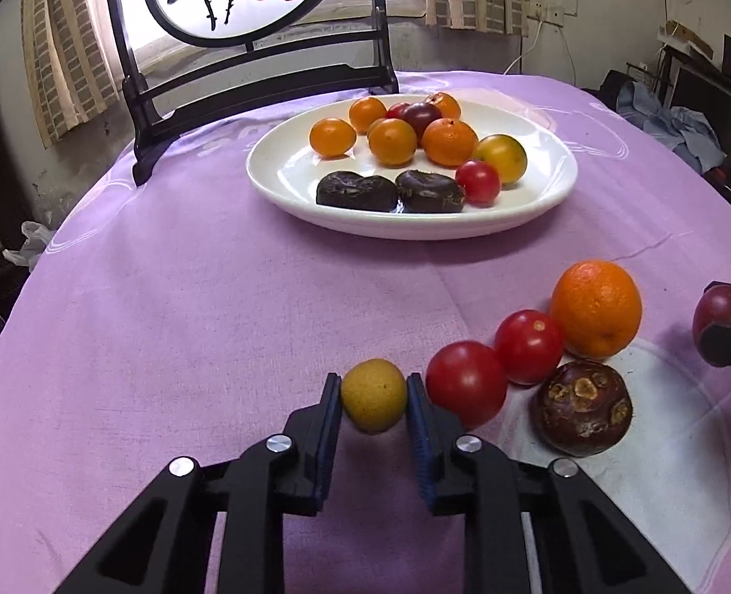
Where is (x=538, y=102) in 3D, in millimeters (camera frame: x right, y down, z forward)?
(249, -285, 355)

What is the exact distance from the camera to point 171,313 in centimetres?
16.4

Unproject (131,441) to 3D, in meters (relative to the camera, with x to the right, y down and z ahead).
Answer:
(-0.114, 0.069, 0.113)

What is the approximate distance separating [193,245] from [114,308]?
0.241 feet

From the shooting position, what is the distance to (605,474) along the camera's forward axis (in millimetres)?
89

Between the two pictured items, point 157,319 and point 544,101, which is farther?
point 544,101

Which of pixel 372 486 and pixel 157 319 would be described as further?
pixel 157 319

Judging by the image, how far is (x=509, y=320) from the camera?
0.12m

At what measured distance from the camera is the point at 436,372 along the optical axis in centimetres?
11.0

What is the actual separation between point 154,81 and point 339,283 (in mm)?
1090

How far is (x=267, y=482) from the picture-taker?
0.06 m

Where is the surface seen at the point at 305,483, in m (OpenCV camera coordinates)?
(-0.015, 0.046, 0.069)

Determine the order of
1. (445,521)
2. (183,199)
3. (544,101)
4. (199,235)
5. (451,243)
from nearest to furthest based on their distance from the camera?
1. (445,521)
2. (451,243)
3. (199,235)
4. (183,199)
5. (544,101)

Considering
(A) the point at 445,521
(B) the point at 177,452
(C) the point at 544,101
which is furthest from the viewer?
(C) the point at 544,101

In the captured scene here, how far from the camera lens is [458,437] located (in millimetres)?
82

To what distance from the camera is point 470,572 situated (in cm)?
4.4

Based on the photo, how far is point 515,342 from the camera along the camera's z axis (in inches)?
4.40

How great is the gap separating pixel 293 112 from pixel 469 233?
342mm

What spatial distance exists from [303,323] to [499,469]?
0.369ft

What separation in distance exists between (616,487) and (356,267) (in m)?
0.17

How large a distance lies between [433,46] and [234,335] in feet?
3.62

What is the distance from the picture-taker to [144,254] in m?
0.20

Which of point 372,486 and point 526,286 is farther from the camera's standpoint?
point 526,286
